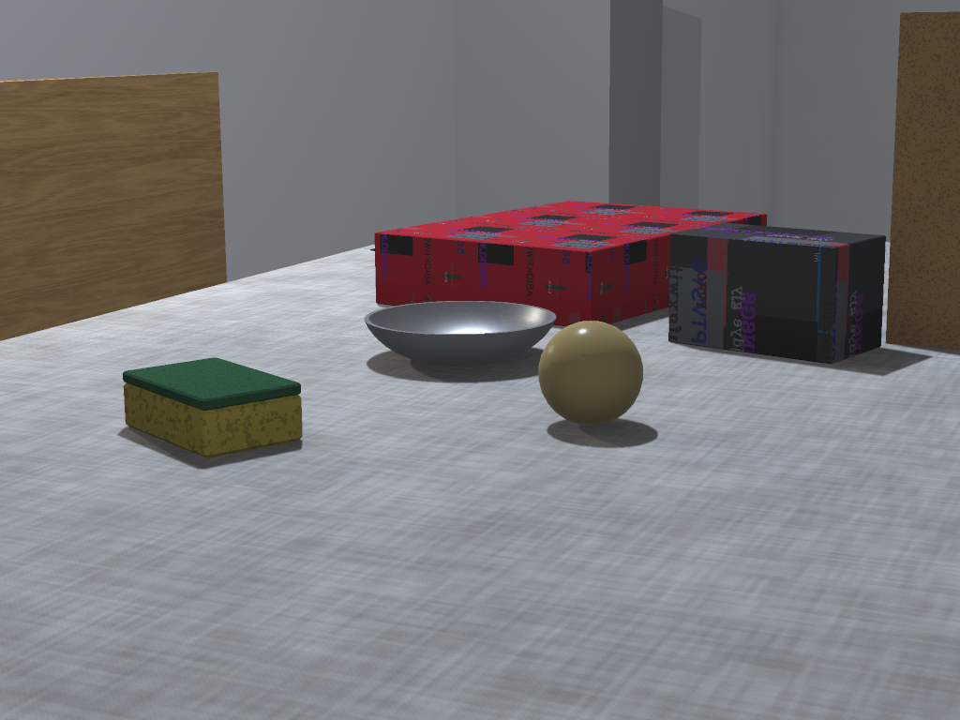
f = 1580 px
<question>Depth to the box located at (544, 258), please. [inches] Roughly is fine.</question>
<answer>45 inches</answer>
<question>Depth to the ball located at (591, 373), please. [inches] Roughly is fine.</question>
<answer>33 inches</answer>
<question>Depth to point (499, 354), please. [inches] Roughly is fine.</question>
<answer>39 inches</answer>
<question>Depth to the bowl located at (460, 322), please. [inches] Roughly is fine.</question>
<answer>43 inches</answer>
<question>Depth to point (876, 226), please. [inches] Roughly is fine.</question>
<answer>206 inches</answer>
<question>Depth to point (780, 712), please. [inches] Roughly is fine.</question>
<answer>20 inches</answer>
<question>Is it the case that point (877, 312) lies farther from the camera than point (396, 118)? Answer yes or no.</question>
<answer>no</answer>
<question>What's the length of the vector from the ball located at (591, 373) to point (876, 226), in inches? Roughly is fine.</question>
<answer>181 inches</answer>
